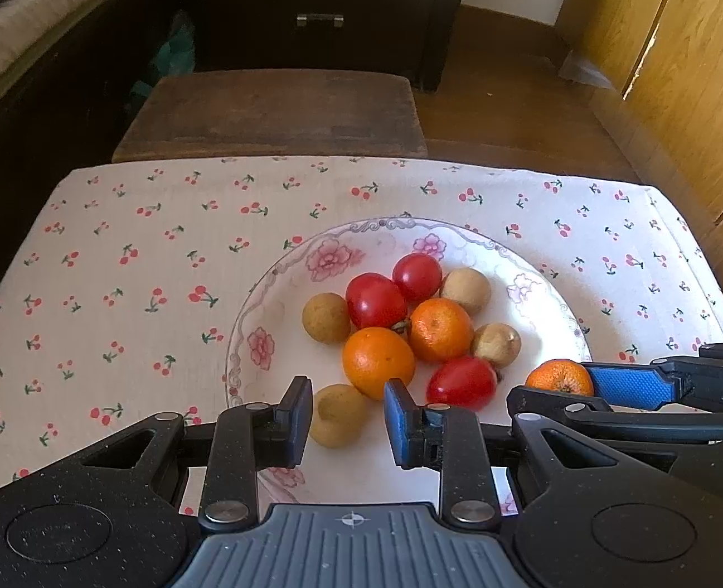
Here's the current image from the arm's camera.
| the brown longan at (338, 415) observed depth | 180mm. |
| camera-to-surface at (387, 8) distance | 694mm. |
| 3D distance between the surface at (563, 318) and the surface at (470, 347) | 59mm. |
